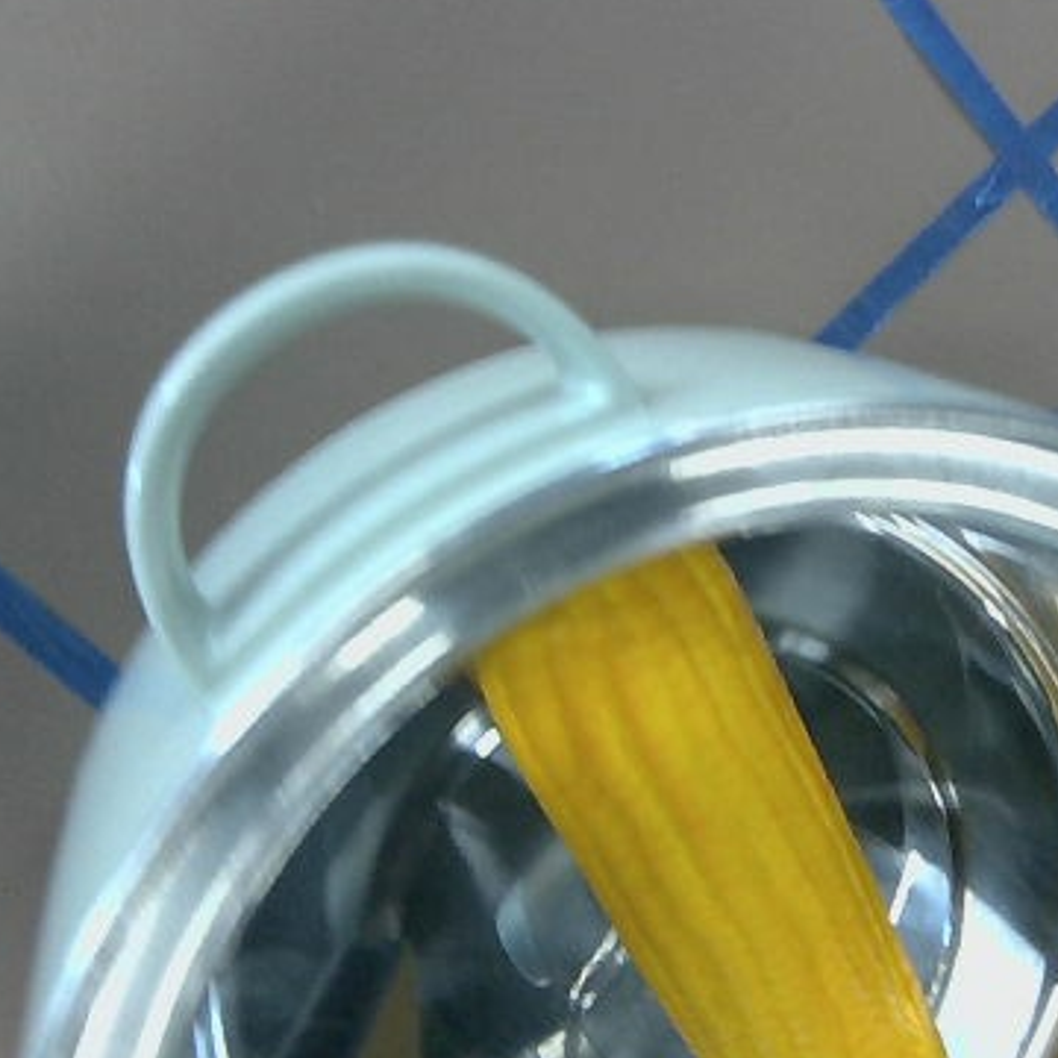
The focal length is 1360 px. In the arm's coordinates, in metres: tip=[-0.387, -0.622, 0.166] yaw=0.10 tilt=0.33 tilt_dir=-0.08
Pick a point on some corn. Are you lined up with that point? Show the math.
Corn: at (642, 709)
Going straight down, the gripper lands at: (653, 762)
Offset right in the picture ≈ -0.002 m
Offset up in the picture ≈ 0.009 m
Picture right, in the arm's axes = (cos(yaw), sin(yaw)) = (cos(0.10), sin(0.10)) = (0.995, 0.100)
Picture up, in the arm's axes = (-sin(yaw), cos(yaw)) = (-0.100, 0.995)
Move = offset right × picture right + offset up × picture up = -0.002 × (0.995, 0.100) + 0.009 × (-0.100, 0.995) = (-0.003, 0.009) m
Target = tip + move = (-0.387, -0.622) + (-0.003, 0.009) = (-0.390, -0.613) m
Length of the move = √((-0.003)² + 0.009²) = 0.009 m
Lined up (within 0.02 m)? 0.009 < 0.02, so yes
